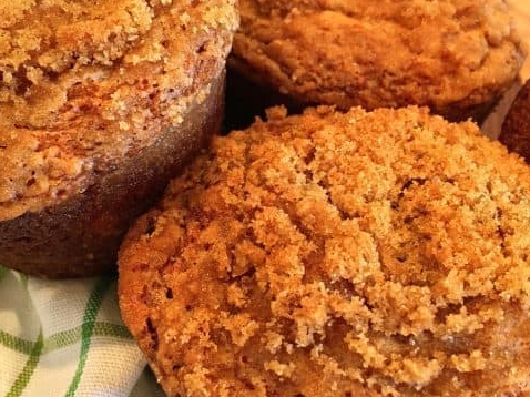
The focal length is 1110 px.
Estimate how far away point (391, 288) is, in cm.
23.8
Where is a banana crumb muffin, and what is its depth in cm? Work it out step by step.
Position in the image: (375, 30)
Edges: (240, 10), (523, 52)
Apparent span = sqrt((523 - 240)^2 + (52 - 10)^2) = 286 px
True span: about 7.6 cm
Distance from the camera = focal length * true span / apparent span = 1110 * 7.6 / 286 = 29.5 cm
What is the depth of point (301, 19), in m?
0.29
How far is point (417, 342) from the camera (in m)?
0.23
